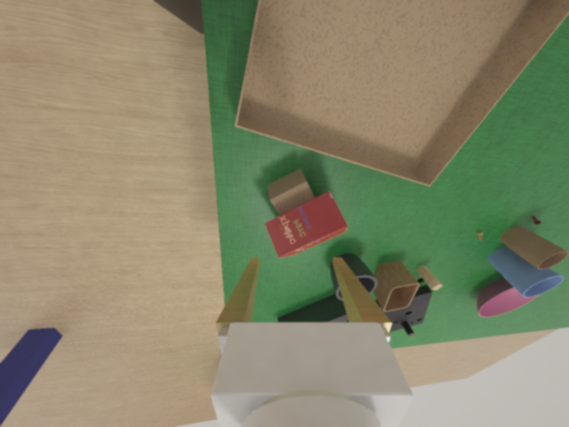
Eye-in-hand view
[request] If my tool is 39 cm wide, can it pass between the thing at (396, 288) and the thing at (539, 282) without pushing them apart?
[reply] No.
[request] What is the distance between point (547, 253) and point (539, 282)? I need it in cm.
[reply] Approximately 7 cm.
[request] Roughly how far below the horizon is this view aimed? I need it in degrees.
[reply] Approximately 53 degrees.
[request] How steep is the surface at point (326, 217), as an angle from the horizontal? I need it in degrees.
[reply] Approximately 51 degrees.
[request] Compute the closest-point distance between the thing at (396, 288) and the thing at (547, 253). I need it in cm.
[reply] Approximately 22 cm.
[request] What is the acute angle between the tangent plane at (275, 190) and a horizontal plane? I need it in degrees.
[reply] Approximately 90 degrees.
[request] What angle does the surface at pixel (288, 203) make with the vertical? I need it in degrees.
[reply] Approximately 90 degrees.
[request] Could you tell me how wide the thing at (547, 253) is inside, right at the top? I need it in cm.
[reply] Approximately 5 cm.
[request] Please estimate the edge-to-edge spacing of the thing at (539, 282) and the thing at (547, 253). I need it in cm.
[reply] Approximately 1 cm.
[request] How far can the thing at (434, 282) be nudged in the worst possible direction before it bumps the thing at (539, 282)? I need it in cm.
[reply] Approximately 15 cm.
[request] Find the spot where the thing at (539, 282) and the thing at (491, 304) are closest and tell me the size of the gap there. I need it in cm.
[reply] Approximately 6 cm.
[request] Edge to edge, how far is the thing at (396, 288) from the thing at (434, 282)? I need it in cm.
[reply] Approximately 4 cm.
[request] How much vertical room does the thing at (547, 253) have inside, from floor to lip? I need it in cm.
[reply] Approximately 7 cm.
